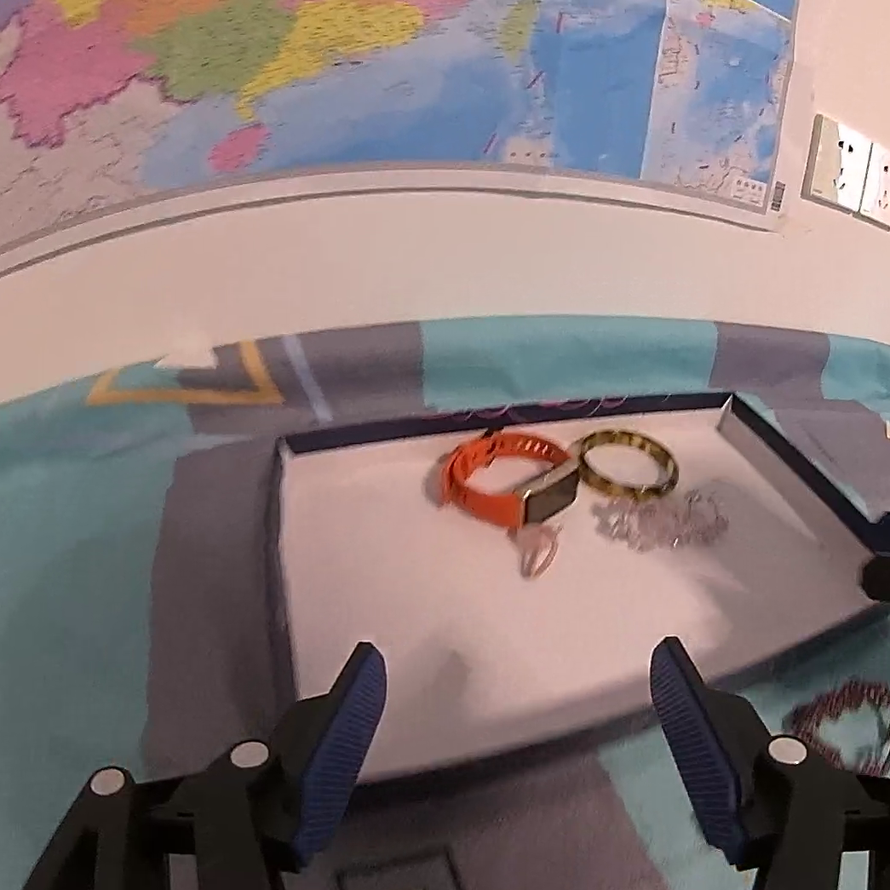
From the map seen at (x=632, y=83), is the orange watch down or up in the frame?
down

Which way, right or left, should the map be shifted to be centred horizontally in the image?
left

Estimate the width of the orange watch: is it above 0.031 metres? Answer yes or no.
yes

